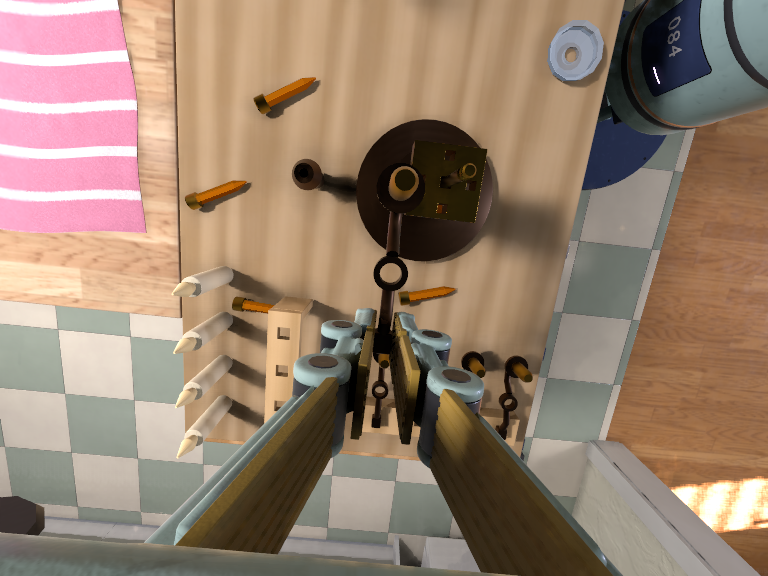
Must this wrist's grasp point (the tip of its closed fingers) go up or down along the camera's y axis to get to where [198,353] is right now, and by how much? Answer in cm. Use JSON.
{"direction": "down", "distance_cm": 5.3}

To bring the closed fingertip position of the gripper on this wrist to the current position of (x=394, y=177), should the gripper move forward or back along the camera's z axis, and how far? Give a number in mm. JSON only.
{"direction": "back", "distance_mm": 40}

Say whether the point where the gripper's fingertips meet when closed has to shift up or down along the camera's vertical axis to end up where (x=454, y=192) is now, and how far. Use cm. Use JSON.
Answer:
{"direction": "up", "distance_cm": 10.9}

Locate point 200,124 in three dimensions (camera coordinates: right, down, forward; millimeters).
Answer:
(-210, -187, 378)

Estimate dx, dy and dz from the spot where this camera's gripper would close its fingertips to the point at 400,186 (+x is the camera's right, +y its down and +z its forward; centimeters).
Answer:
(0.8, -8.3, -4.0)

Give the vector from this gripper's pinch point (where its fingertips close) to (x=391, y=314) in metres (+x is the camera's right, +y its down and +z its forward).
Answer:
(0.005, -0.018, 0.005)

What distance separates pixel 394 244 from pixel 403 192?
0.049 m

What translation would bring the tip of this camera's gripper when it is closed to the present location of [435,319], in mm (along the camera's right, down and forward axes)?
(68, 7, 233)

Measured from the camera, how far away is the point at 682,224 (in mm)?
1315

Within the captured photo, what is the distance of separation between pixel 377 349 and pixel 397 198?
95 mm

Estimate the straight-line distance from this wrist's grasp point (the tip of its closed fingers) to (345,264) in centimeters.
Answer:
23.1

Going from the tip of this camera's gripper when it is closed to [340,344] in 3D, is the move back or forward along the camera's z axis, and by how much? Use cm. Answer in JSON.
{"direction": "back", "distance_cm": 4.8}

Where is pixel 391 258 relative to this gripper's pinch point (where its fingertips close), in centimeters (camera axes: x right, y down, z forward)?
(0.5, -5.2, 0.0)

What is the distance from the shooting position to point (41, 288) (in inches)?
16.96

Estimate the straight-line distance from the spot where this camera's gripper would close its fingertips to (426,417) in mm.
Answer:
78

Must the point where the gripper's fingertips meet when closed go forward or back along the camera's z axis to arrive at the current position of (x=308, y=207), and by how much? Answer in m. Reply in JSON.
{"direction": "forward", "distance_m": 0.201}

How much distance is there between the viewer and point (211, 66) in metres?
0.365

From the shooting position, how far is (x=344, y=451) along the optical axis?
486mm

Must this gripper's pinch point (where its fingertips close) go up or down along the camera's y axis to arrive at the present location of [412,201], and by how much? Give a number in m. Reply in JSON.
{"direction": "up", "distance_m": 0.084}
